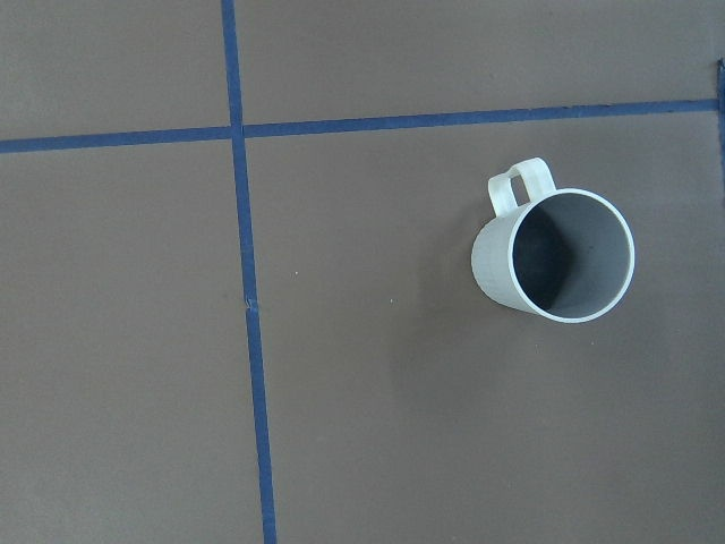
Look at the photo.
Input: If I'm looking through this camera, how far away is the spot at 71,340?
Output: It's 40.1 centimeters away.
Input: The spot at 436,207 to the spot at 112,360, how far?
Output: Somewhere around 27.8 centimeters.
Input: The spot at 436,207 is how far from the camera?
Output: About 42.1 centimeters.
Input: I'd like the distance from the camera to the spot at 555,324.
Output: I'd say 42.8 centimeters.
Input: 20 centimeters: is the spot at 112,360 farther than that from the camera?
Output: yes
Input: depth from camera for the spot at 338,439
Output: I'd estimate 41.5 centimeters.
